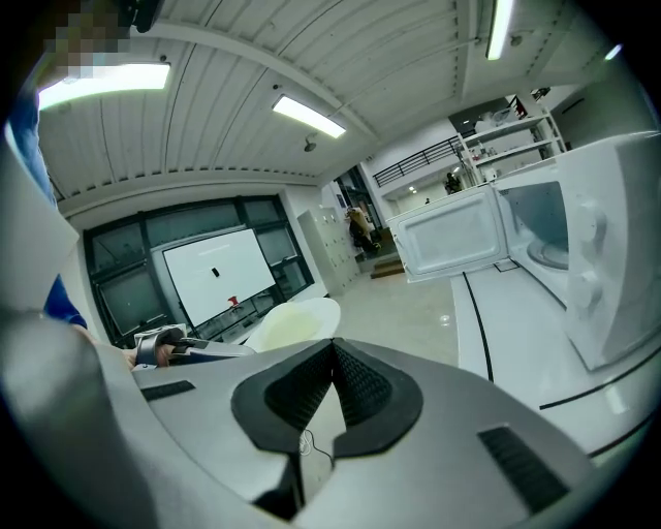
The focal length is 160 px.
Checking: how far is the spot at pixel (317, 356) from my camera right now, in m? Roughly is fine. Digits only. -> 0.09
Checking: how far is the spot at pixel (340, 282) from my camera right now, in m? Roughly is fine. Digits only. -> 3.07
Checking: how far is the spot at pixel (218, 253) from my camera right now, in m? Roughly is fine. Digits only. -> 1.65
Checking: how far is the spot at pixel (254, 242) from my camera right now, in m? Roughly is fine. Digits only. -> 2.05
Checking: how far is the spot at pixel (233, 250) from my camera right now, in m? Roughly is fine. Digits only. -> 1.81
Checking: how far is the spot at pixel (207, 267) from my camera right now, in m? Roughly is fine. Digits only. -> 1.52
